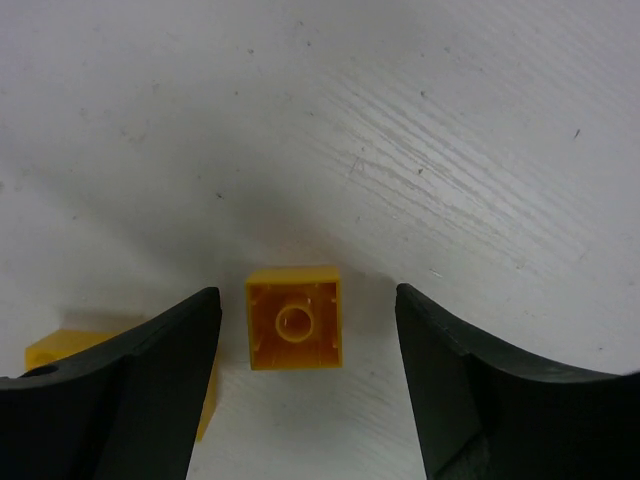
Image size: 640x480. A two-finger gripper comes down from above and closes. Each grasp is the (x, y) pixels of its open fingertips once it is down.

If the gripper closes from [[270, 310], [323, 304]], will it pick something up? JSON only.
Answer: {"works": false, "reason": "too_narrow"}

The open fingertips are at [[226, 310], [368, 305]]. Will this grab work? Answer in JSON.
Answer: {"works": true}

